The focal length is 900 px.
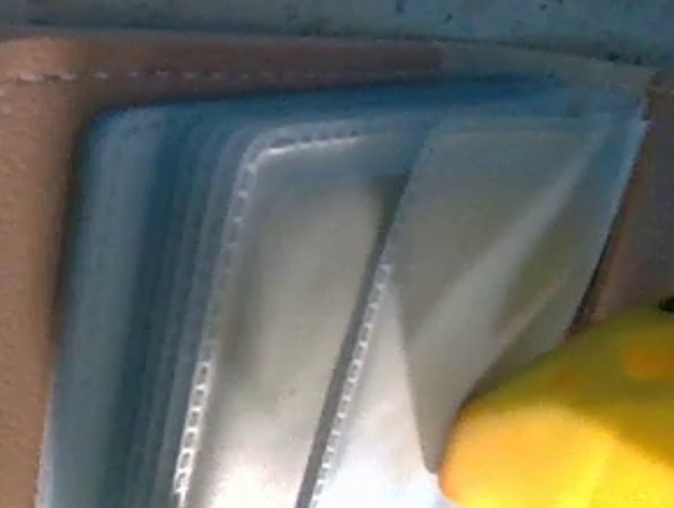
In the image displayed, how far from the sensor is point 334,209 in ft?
0.260

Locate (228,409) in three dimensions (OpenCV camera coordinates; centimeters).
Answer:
(-1.0, 1.4, 7.9)

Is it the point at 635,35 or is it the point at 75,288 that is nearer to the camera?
the point at 75,288

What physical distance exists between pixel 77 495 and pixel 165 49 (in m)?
0.039

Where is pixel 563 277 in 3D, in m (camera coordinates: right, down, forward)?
(0.029, 0.003, 0.122)

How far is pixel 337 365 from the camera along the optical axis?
0.295 feet

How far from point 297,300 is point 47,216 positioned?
2.4 cm

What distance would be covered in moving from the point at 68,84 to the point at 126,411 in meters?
0.028

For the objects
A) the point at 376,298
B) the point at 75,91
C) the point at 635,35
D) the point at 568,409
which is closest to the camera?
the point at 75,91

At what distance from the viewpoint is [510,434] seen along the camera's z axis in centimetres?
11.9

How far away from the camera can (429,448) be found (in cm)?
11.7

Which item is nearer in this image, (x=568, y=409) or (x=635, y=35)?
(x=568, y=409)

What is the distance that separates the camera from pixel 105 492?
7.7cm

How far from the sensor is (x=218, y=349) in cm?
7.5

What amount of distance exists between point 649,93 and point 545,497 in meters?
0.055

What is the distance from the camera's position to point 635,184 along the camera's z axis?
0.426 feet

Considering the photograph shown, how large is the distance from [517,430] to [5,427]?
0.229 ft

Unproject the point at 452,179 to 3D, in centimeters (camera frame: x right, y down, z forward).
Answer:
(1.1, -0.7, 9.1)

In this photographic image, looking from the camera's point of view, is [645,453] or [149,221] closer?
[149,221]

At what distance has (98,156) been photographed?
0.215ft

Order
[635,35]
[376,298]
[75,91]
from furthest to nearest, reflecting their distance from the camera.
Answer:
[635,35] → [376,298] → [75,91]

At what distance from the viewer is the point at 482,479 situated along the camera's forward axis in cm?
12.3
